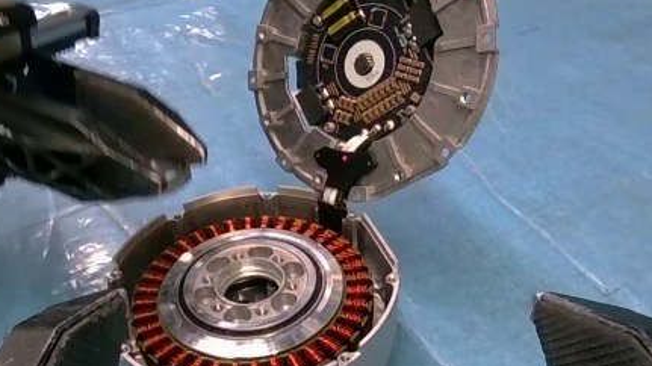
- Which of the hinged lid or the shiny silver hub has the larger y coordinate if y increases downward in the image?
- the shiny silver hub
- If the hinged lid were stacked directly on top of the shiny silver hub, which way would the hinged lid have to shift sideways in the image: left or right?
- left
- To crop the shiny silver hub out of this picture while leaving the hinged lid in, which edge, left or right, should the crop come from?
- left
